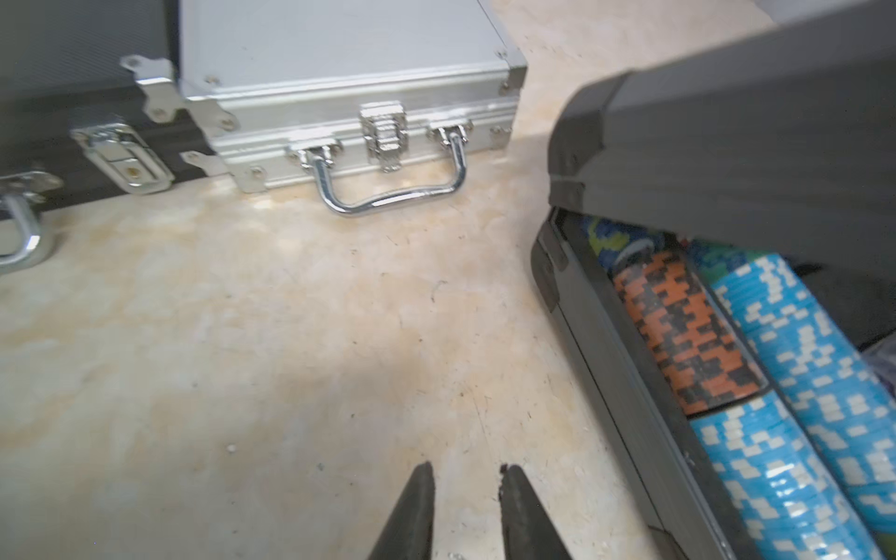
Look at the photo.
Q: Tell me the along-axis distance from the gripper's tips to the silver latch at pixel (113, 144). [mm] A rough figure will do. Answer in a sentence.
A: The approach depth from the fingertips to the silver latch at pixel (113, 144) is about 120 millimeters.
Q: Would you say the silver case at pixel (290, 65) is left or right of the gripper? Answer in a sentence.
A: The side of the gripper that the silver case at pixel (290, 65) is on is the left.
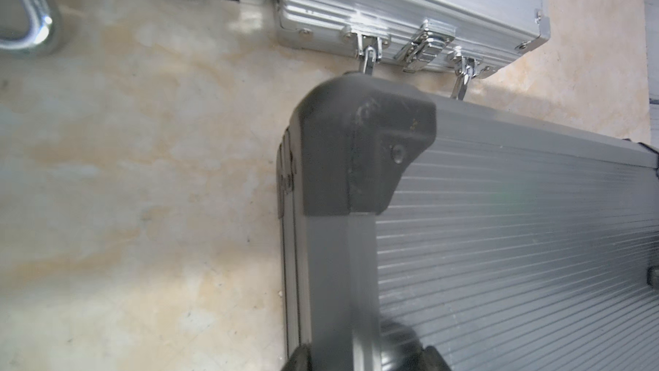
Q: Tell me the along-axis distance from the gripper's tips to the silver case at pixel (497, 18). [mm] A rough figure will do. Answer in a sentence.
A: The approach depth from the fingertips to the silver case at pixel (497, 18) is about 140 millimeters.
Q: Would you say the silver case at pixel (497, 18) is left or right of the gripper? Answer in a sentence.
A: The side of the gripper that the silver case at pixel (497, 18) is on is the right.
